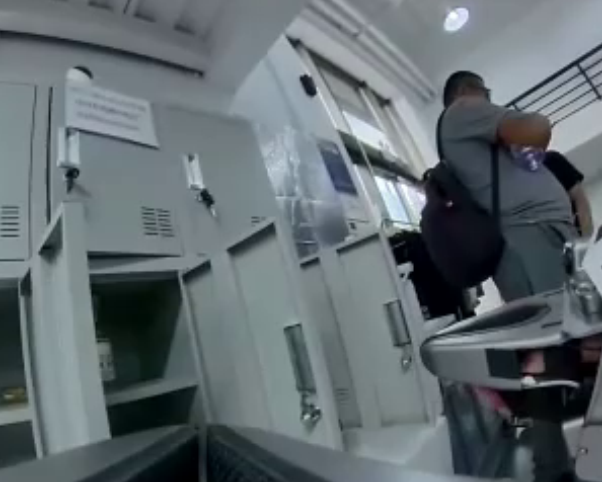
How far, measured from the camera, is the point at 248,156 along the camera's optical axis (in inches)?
34.53

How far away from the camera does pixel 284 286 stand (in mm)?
436

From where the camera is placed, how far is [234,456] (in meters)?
0.08

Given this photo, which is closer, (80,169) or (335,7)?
(80,169)

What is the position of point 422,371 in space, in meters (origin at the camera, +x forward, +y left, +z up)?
(0.602, -0.255, -0.253)

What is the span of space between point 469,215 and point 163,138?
1.03 m

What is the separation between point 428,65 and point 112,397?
7.41 m

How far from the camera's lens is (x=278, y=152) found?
113.3 centimetres

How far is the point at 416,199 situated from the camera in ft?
15.76

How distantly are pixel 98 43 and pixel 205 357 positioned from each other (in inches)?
65.55

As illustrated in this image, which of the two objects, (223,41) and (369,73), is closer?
(223,41)

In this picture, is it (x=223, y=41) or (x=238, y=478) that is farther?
(x=223, y=41)

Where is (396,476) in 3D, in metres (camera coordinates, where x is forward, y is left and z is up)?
(0.068, -0.028, -0.058)

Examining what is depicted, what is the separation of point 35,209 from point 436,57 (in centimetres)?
735.8

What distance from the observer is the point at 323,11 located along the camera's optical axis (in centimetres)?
429.8

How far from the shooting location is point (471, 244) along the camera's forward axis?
1118mm

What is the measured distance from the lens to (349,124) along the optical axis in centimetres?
407.6

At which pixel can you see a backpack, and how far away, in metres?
(461, 235), 1.135 metres
